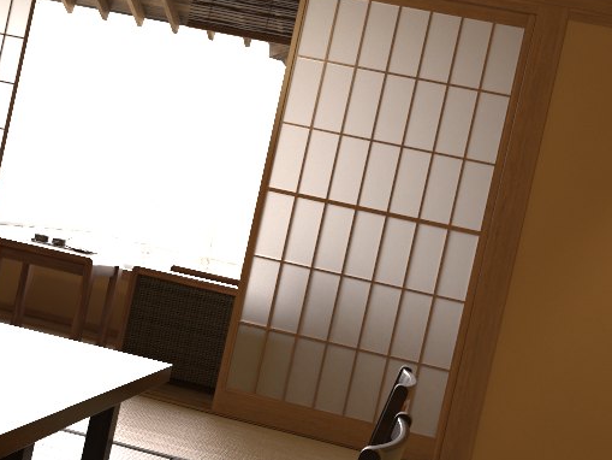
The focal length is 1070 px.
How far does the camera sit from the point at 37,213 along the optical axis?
12794 millimetres

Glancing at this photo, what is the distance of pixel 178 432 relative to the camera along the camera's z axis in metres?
4.04

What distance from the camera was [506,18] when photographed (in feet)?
14.9

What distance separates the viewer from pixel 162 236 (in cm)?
1260

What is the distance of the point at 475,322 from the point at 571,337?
393mm

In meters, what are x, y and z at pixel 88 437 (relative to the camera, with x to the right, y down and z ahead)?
(-0.65, 0.62, 3.15)

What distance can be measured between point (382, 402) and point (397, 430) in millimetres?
5398

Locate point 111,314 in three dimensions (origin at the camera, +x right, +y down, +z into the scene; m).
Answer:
(-1.06, 0.46, 5.75)

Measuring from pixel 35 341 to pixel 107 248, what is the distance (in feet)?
20.3

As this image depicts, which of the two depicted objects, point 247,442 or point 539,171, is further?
point 539,171

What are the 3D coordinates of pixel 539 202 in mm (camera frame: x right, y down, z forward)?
(963, -111, 4466)

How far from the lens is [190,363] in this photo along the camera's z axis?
4.97 metres

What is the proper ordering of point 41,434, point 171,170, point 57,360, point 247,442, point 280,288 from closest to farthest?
point 41,434 → point 57,360 → point 247,442 → point 280,288 → point 171,170

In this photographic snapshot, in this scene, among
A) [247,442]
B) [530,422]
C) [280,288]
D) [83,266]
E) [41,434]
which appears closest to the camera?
[41,434]

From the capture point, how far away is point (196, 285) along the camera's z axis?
196 inches

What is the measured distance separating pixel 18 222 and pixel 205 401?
18.5 ft

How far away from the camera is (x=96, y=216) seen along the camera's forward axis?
1271 cm

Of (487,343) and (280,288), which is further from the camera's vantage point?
(280,288)

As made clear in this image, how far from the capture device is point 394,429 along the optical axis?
2.02 m

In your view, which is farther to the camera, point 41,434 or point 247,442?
point 247,442

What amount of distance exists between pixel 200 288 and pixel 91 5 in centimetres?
403

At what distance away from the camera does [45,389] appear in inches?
97.5

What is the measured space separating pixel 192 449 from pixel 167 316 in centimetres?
127
